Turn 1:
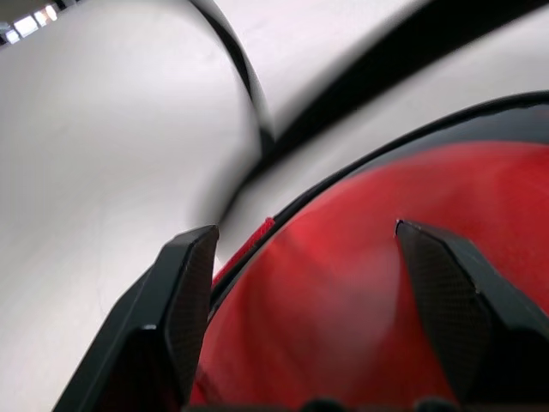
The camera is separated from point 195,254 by 3.1 in.
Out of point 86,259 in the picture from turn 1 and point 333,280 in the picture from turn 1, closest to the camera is point 333,280 in the picture from turn 1.
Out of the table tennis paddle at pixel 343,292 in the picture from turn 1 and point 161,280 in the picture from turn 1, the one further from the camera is the table tennis paddle at pixel 343,292 in the picture from turn 1.
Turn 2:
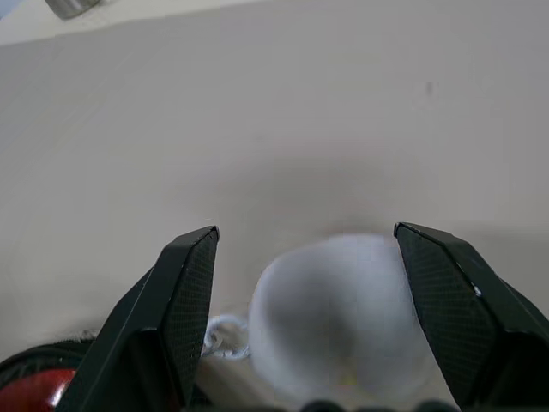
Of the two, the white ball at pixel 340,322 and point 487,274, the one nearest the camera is point 487,274.
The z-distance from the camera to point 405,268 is 3.8 in.
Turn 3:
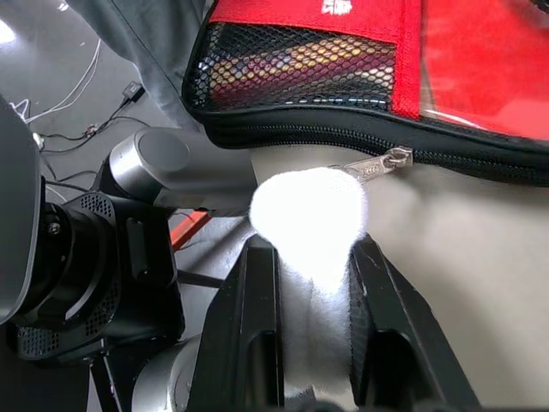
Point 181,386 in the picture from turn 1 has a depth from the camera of 2.6 in.
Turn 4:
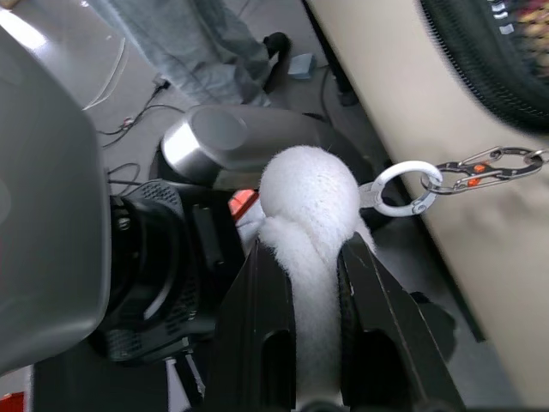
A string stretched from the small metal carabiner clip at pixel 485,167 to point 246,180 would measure 10.0 in.
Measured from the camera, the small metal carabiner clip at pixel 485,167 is 5.0 in away.
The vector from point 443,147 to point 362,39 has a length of 2.9 in.
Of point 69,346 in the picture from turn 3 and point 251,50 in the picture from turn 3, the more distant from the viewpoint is point 69,346 in the picture from turn 3.
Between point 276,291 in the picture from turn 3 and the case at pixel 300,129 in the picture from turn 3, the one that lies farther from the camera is the case at pixel 300,129 in the picture from turn 3.
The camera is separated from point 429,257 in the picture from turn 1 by 3.3 in.
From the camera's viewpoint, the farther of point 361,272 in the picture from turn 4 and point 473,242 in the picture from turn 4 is point 473,242 in the picture from turn 4.
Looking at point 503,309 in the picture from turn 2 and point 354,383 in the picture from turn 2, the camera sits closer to point 503,309 in the picture from turn 2.
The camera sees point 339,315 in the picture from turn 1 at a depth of 4.0 in.
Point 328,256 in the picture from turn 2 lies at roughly 3.9 in from the camera.
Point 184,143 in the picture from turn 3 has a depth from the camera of 15.3 in.
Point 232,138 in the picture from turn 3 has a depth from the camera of 7.6 in.
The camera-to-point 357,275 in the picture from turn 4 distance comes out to 2.7 in.
